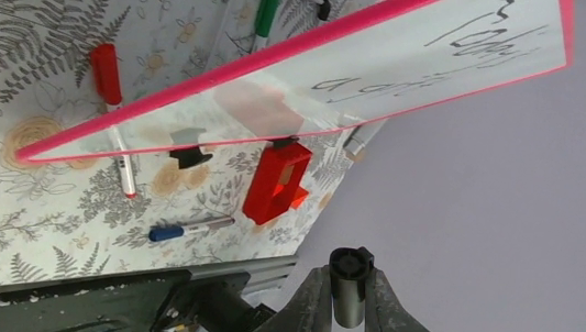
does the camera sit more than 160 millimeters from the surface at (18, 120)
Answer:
yep
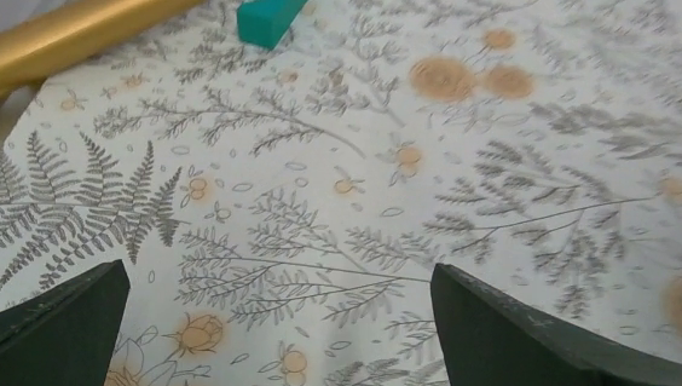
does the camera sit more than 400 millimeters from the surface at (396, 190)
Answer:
nope
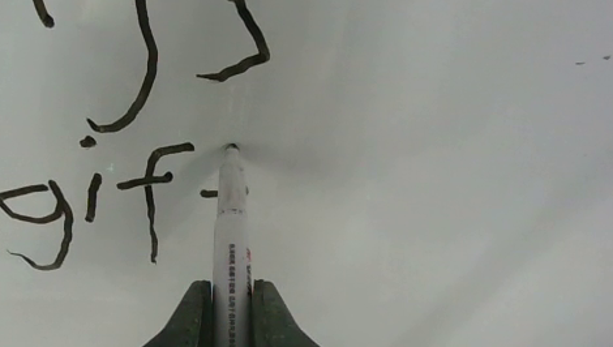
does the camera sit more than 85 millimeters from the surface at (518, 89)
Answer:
yep
